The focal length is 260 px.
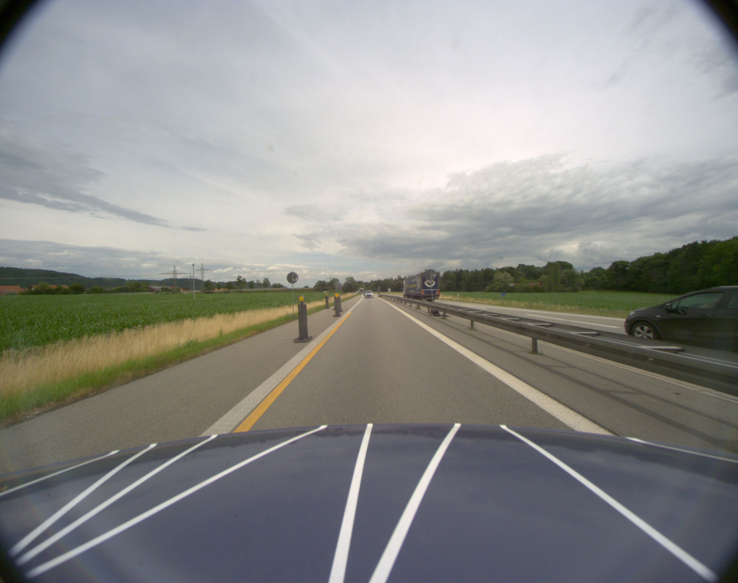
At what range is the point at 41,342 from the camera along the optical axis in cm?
1395

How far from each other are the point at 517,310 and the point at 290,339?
58.7ft

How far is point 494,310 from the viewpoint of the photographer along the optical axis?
21120 mm

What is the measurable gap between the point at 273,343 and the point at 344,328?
3524mm

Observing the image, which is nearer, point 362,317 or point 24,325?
point 362,317

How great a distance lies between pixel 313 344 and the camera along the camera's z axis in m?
8.35

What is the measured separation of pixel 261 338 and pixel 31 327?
2410 cm

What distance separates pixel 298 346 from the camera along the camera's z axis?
26.5 ft

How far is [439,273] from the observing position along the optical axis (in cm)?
3301

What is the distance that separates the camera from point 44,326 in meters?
21.2

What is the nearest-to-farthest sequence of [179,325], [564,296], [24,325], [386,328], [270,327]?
1. [386,328]
2. [270,327]
3. [179,325]
4. [24,325]
5. [564,296]

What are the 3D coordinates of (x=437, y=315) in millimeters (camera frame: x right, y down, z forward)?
(4169, 1302, 16070)

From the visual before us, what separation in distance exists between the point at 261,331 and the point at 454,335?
25.5ft

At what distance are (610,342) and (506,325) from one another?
3801mm

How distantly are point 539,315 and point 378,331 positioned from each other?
11.9m

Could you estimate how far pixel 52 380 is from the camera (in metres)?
6.62

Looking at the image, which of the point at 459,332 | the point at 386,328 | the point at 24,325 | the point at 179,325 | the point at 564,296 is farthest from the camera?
the point at 564,296

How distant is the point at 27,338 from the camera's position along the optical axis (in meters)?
15.6

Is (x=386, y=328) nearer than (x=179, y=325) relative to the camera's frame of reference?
Yes

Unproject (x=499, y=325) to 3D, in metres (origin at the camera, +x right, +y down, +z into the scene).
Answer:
(3.65, 0.87, 7.31)

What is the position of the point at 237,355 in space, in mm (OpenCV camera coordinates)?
(-3710, 1695, 7209)

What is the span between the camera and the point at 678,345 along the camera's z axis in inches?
302

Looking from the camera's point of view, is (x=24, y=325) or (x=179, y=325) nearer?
(x=179, y=325)
